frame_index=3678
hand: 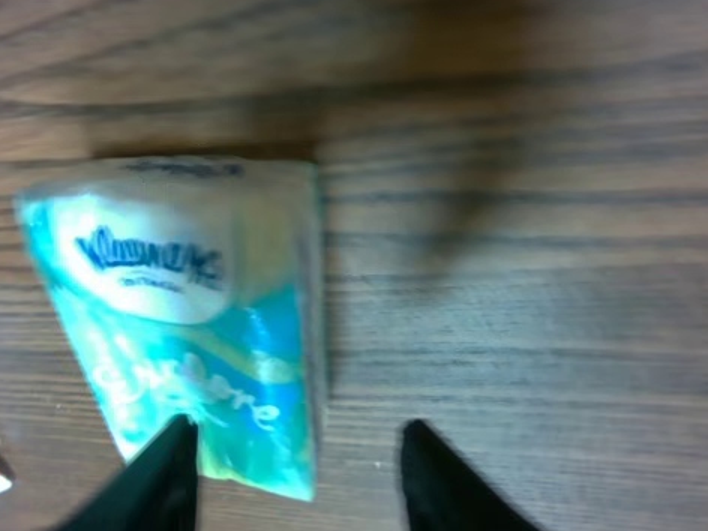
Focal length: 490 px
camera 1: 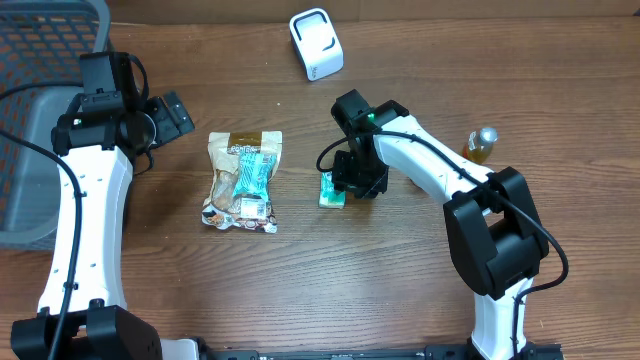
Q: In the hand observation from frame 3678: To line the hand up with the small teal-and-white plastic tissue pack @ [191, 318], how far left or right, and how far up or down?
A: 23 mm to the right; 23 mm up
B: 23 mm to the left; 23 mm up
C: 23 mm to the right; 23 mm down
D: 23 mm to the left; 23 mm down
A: B
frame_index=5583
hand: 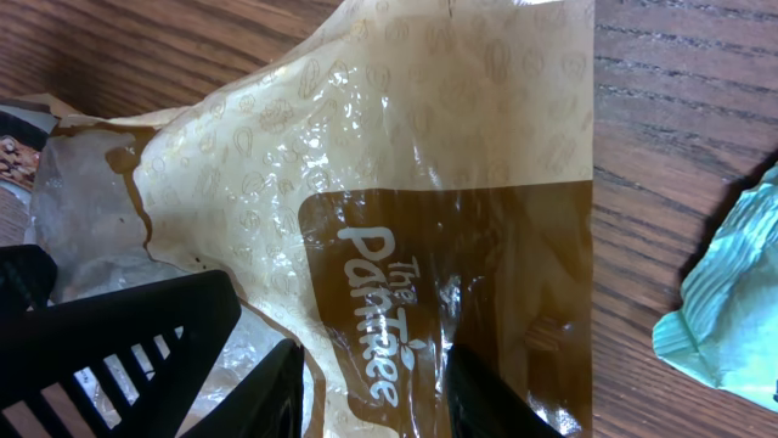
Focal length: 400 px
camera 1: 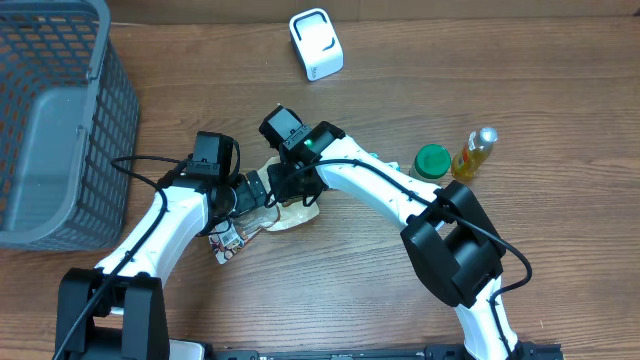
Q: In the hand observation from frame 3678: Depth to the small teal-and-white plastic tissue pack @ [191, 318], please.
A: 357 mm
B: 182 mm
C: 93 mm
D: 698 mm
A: C
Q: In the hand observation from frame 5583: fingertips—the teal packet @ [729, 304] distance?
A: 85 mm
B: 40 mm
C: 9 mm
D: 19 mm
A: A
